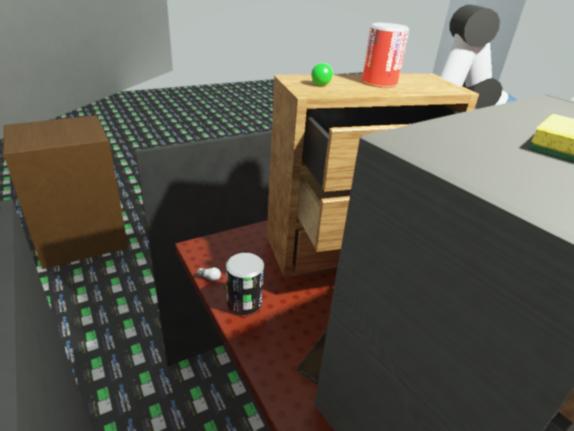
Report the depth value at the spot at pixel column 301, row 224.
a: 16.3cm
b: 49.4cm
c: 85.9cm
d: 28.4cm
c
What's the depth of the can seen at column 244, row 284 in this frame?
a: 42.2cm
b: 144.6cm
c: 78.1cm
c
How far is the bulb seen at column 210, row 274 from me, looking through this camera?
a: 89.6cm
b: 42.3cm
a
